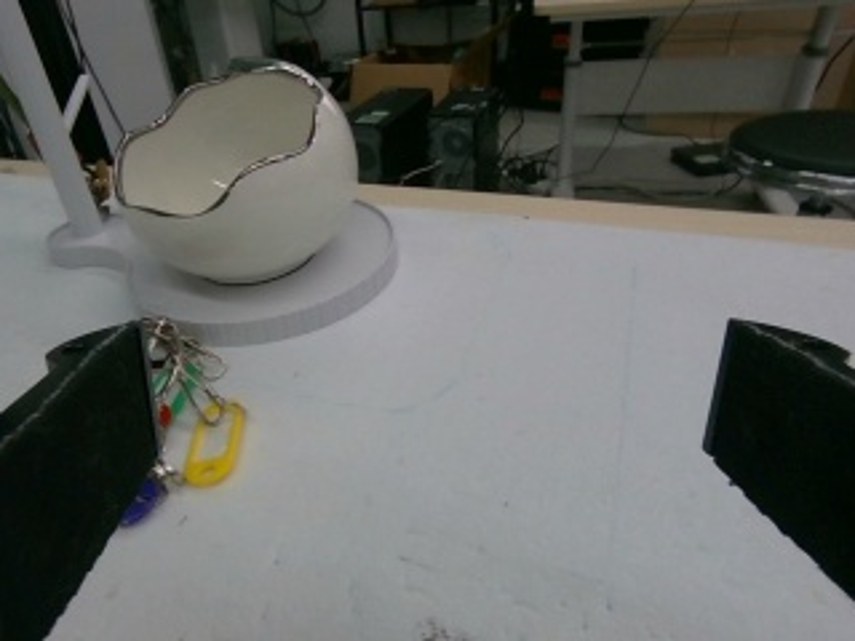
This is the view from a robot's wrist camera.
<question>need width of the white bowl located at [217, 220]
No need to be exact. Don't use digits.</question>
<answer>Twelve centimetres</answer>
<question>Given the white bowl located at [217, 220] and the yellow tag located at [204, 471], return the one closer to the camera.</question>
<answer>The yellow tag</answer>
